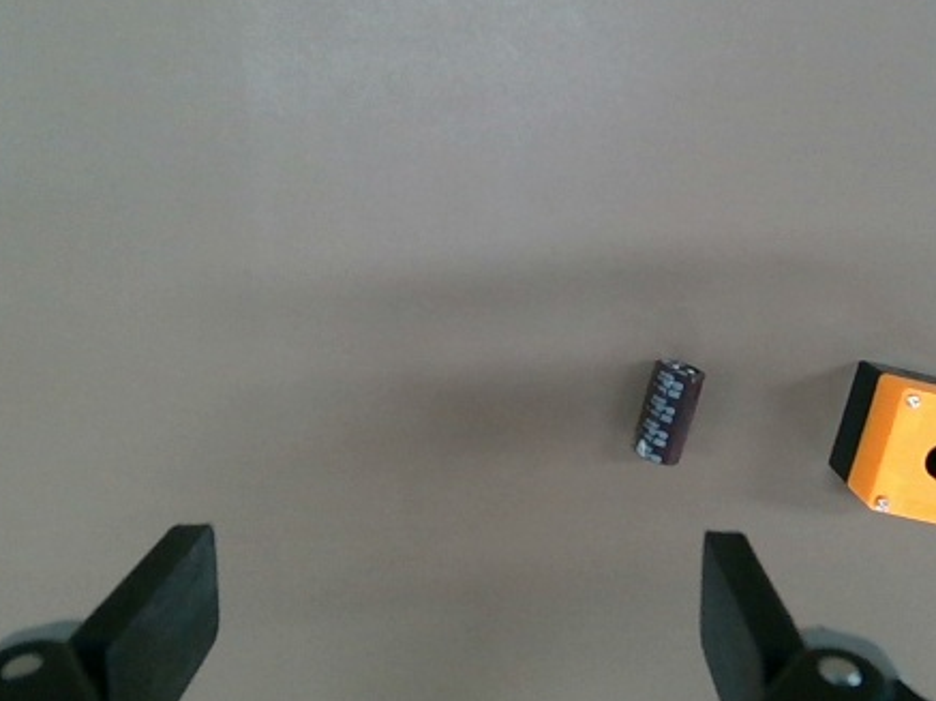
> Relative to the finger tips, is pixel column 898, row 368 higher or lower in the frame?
higher
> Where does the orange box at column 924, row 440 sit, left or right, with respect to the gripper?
right
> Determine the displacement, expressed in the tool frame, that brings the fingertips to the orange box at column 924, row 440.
24.9 cm right / 8.8 cm down / 30.7 cm forward
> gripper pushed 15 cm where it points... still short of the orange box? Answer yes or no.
yes
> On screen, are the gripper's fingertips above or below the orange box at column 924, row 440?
below
